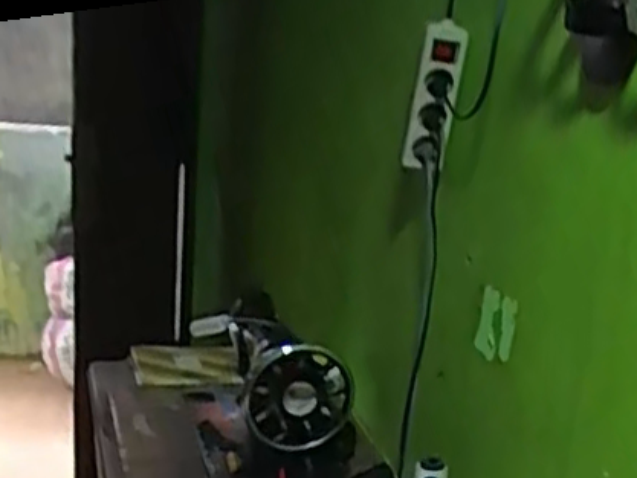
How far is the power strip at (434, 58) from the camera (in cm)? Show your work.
Edges: (449, 19), (419, 169)
Actual size ≈ 18.1 cm
Apparent size = sqrt((449 - 419)^2 + (169 - 19)^2) = 153 px
Focal length ≈ 940 px
Distance = focal length * actual size / apparent size = 940 * 18.1 / 153 = 111.2 cm
